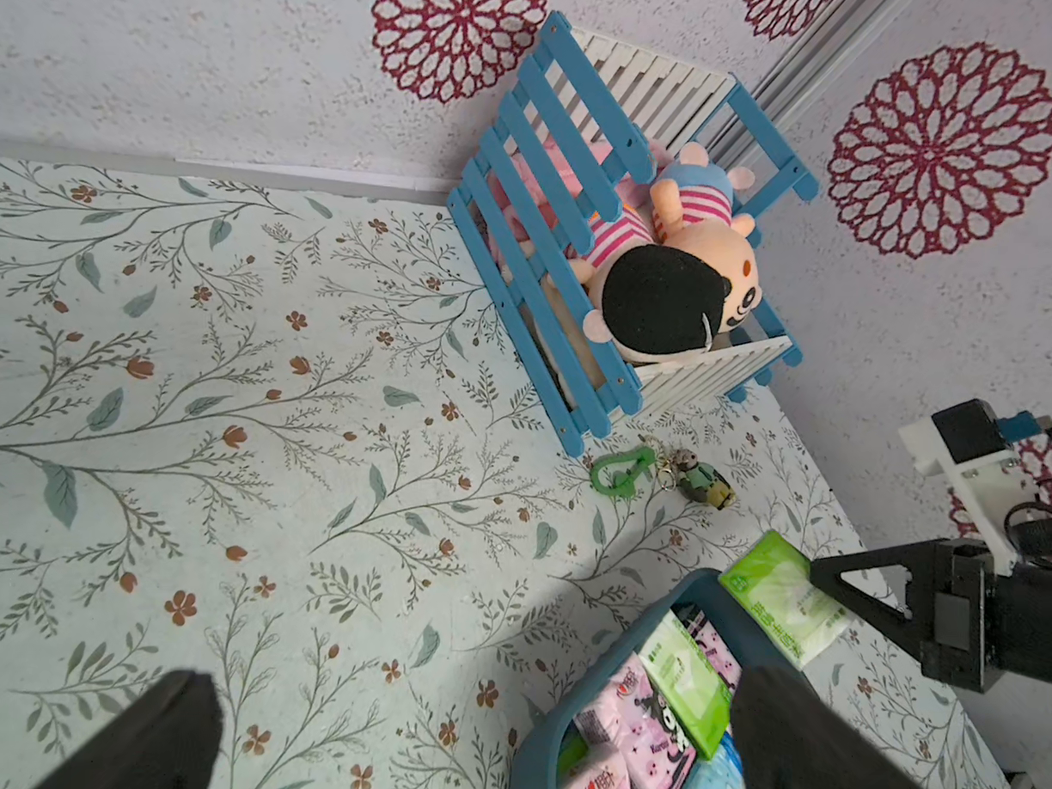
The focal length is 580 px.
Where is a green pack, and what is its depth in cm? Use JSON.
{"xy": [803, 618], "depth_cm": 41.2}
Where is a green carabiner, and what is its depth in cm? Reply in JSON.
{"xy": [620, 489], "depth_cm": 53.6}
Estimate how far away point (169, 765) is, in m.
0.081
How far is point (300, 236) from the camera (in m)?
0.518
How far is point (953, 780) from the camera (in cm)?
55.7
